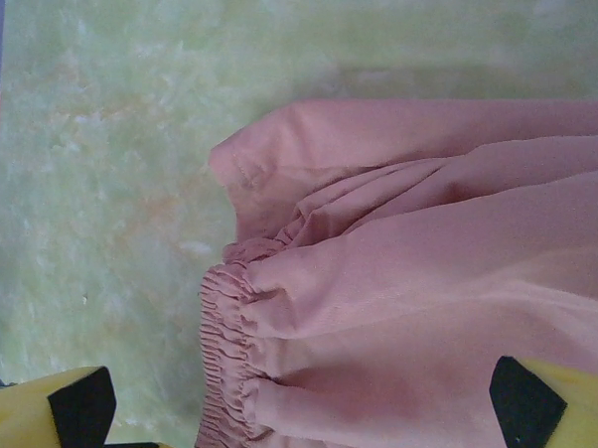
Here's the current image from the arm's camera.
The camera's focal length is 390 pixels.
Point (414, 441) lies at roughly 19.2 centimeters from the camera.
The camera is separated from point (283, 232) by 22.8 centimeters.
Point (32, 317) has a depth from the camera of 38.5 centimeters.
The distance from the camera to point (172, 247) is 26.8 centimeters.
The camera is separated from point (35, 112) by 35.0 centimeters.
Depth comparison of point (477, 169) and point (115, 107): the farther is point (115, 107).
